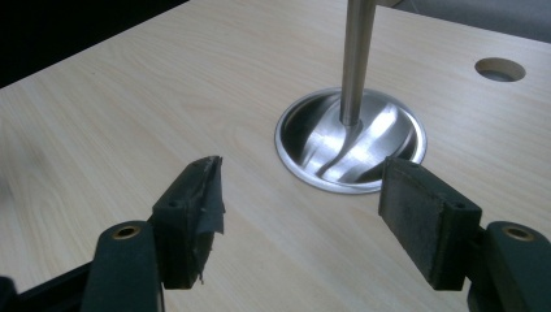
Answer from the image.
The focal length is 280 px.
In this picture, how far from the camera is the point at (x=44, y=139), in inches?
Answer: 13.3 inches, roughly.
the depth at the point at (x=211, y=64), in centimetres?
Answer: The camera is 39.8 centimetres from the point at (x=211, y=64).
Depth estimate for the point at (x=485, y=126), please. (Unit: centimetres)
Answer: Its depth is about 27.4 centimetres.
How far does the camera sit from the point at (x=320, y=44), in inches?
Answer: Estimated at 15.7 inches.
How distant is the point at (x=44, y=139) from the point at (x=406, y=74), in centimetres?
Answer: Approximately 44.2 centimetres.
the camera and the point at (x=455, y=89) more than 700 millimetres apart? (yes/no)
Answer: No.
